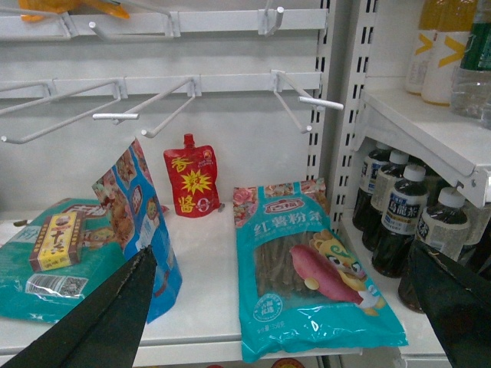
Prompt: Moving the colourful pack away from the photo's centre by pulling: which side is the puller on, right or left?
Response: left

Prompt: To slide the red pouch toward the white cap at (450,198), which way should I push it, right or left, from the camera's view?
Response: right

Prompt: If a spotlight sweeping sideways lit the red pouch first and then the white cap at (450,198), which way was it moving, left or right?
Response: right

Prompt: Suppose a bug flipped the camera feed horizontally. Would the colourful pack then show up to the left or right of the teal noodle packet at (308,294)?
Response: right

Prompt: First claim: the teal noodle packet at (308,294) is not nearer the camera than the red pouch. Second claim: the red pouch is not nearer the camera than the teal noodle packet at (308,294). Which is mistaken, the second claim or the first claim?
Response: the first claim

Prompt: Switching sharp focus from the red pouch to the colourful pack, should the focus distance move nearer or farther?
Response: nearer

